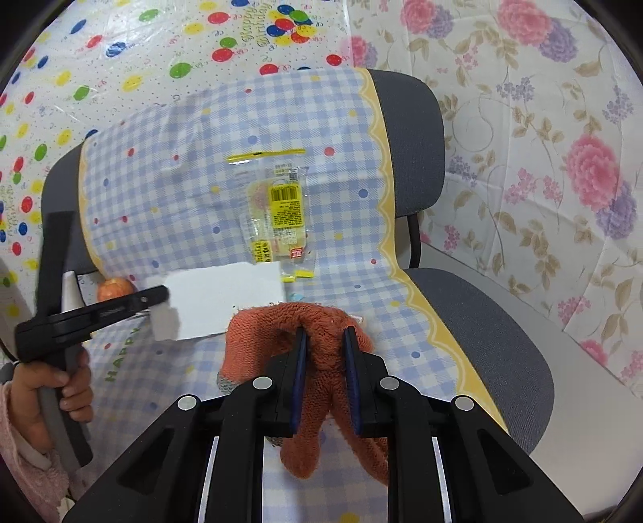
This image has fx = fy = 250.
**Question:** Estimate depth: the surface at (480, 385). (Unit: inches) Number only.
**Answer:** 8

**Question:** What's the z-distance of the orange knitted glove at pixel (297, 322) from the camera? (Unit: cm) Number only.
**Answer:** 12

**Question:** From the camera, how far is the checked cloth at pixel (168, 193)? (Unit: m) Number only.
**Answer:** 0.32

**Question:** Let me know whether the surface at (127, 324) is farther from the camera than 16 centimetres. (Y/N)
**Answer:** Y

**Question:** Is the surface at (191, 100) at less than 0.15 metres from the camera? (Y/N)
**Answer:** N

